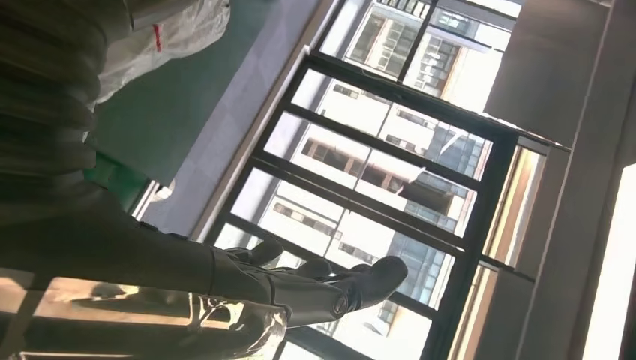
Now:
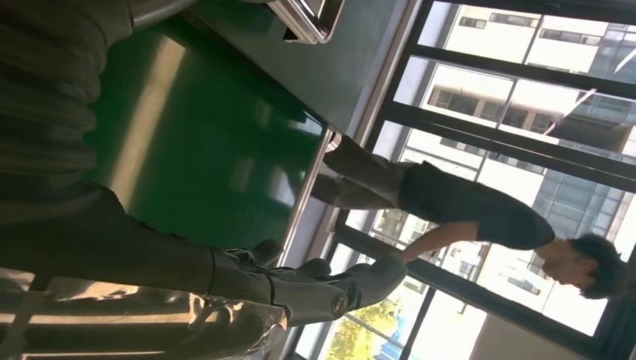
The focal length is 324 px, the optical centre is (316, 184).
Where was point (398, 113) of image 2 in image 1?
[267, 163]
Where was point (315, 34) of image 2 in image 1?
hidden
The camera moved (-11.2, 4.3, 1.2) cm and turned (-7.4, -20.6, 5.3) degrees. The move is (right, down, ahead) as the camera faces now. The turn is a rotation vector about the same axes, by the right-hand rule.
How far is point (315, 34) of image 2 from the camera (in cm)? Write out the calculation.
Match in image 1: hidden, so can't triangulate
Depth by eye ≈ 36.9 cm
